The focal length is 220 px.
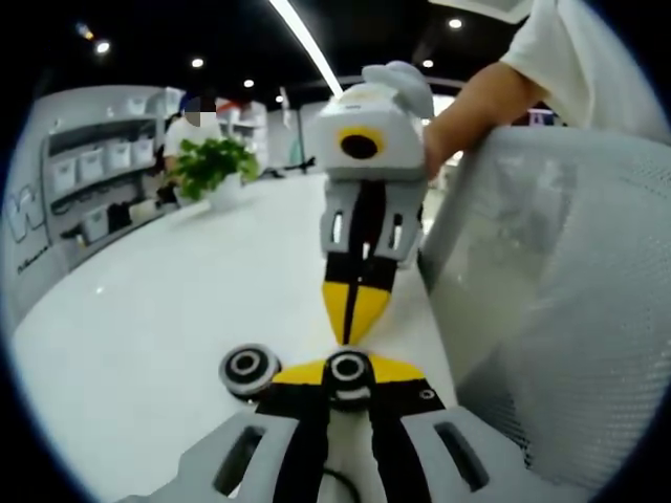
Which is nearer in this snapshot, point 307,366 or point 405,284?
point 307,366

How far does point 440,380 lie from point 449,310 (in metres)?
0.087

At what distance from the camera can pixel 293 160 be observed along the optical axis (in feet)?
6.353

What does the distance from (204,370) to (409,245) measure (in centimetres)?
18.3

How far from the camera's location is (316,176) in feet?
5.103

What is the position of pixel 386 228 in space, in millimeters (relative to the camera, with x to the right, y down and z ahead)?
(30, -20, 157)

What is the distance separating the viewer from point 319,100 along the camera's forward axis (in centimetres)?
421.4

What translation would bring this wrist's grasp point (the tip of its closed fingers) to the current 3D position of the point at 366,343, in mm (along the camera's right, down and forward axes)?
(14, 7, 46)

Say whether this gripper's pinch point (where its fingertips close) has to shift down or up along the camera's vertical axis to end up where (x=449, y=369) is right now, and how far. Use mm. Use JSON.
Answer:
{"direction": "down", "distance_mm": 20}

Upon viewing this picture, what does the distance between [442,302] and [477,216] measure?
9.8cm

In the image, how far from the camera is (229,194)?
0.710m

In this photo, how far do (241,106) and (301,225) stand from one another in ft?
13.821

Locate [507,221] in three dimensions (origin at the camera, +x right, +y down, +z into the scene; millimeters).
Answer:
(146, -32, 158)

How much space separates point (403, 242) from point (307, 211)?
0.442 meters

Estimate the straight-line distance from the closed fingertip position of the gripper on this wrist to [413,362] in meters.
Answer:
0.055

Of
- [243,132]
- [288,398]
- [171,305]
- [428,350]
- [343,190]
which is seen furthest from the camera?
[243,132]

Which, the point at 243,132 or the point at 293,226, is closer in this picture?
the point at 293,226

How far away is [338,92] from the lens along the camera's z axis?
3.906 meters

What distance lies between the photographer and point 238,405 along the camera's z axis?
111 millimetres

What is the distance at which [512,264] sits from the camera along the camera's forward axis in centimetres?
14.3

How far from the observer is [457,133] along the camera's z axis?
0.639ft

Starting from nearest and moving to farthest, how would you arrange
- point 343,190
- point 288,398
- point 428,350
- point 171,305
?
point 288,398 < point 428,350 < point 343,190 < point 171,305

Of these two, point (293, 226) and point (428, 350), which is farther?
point (293, 226)

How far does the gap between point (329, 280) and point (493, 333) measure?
13.4 centimetres

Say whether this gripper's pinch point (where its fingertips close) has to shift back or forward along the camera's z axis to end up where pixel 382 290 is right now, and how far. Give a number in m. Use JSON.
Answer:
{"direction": "forward", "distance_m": 0.036}

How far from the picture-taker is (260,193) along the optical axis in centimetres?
100.7

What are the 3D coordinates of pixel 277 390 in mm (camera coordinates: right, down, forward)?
(-30, 61, 86)
